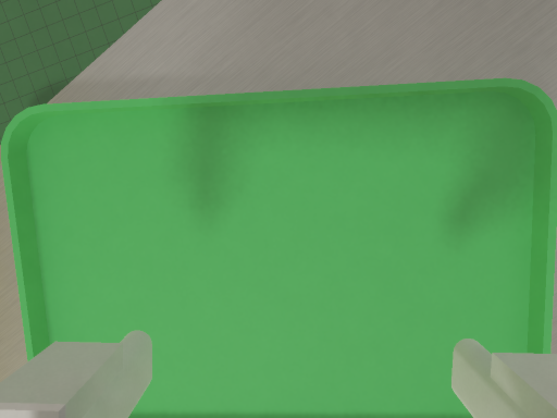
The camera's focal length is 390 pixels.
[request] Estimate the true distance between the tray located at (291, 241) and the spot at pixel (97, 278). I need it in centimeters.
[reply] 10.3 cm
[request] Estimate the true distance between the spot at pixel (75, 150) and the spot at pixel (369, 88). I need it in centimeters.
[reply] 14.6 cm
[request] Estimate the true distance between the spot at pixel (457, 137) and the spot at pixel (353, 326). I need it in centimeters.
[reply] 10.4 cm
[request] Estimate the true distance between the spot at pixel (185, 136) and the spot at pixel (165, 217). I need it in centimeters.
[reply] 4.2 cm
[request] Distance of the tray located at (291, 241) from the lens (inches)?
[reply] 7.7 in
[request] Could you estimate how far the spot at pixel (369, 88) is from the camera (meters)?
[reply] 0.172 m
